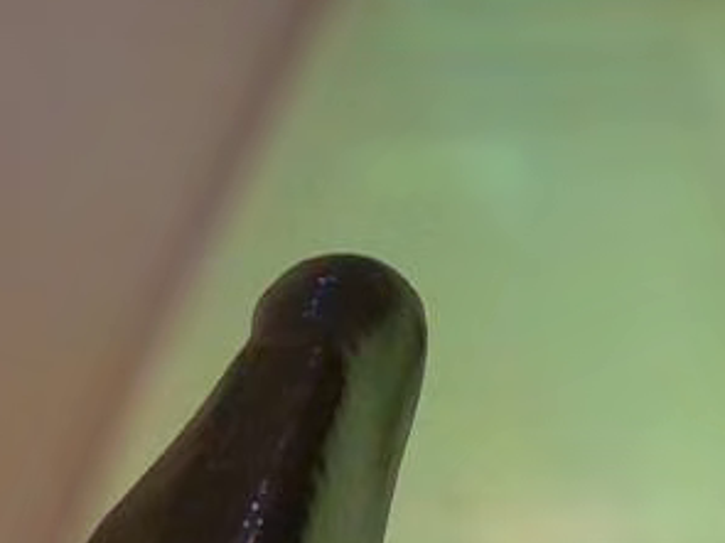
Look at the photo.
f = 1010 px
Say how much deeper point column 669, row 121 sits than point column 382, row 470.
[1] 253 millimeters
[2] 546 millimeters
1
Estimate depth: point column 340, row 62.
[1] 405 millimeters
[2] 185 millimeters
1
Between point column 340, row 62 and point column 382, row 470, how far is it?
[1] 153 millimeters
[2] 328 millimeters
2
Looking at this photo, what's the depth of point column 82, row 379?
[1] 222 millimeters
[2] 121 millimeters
1
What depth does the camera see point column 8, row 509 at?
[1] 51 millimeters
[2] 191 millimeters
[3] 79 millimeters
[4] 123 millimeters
2
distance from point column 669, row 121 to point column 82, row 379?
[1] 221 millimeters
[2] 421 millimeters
1
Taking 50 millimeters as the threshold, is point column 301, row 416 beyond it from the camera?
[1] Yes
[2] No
1
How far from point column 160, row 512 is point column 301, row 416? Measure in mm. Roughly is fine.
11 millimeters
